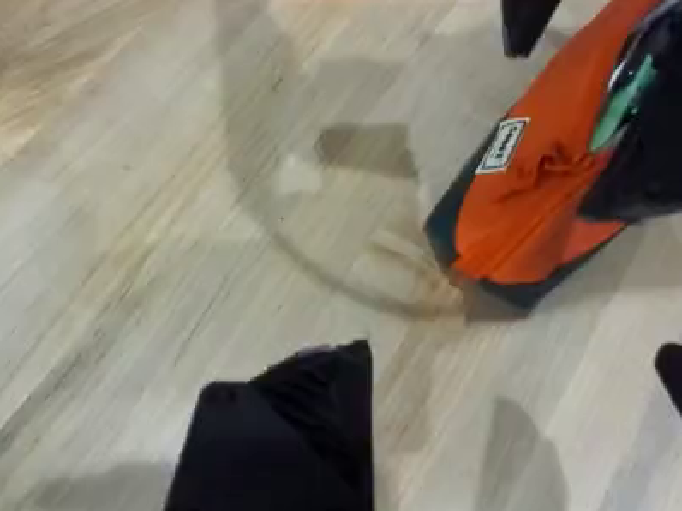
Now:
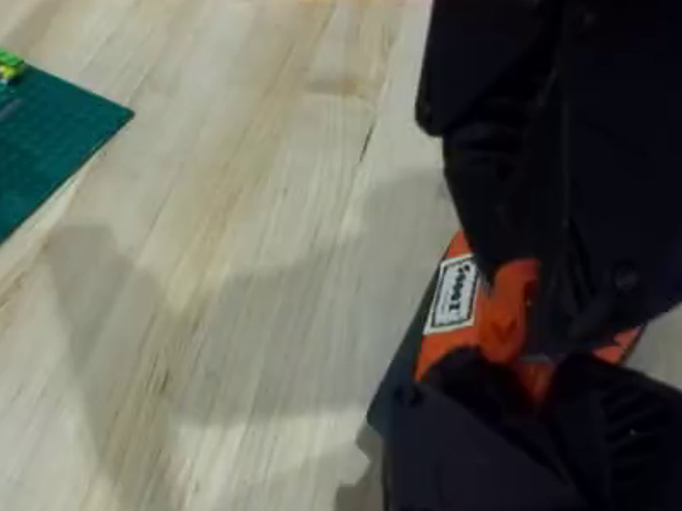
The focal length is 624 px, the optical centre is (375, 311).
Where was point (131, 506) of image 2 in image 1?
[232, 152]
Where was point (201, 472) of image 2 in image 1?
[284, 149]
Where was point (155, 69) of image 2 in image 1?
out of view
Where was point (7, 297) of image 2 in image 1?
out of view
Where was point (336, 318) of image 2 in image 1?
[411, 87]
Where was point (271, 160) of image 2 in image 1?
out of view
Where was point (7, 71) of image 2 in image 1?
out of view
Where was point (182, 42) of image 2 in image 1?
out of view
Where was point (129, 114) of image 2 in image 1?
out of view
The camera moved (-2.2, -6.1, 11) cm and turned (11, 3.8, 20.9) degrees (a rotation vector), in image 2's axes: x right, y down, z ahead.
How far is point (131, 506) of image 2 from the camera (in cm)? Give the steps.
Match in image 1: (232, 152)
Lens distortion: small
With the camera's turn undone = (232, 152) rotated by (-11, -3.8, -20.9) degrees = (166, 339)
Shift in y = 339 − 506 = -167 px
Pixels from centre = 339 − 311 = 28 px
Depth = (focal length × move down − pixels from centre × move ahead) ÷ shift = (624 × (-6.1) − 28 × 11) ÷ (-167) = (-3806.4 − 308) ÷ (-167) = -4114.4 ÷ (-167) = 24.6 cm
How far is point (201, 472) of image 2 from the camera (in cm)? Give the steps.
Match in image 1: (284, 149)
Lens distortion: small
With the camera's turn undone = (284, 149) rotated by (-11, -3.8, -20.9) degrees = (215, 318)
Shift in y = 318 − 472 = -154 px
Pixels from centre = 318 − 311 = 7 px
Depth = (focal length × move down − pixels from centre × move ahead) ÷ shift = (624 × (-6.1) − 7 × 11) ÷ (-154) = (-3806.4 − 77) ÷ (-154) = -3883.4 ÷ (-154) = 25.2 cm
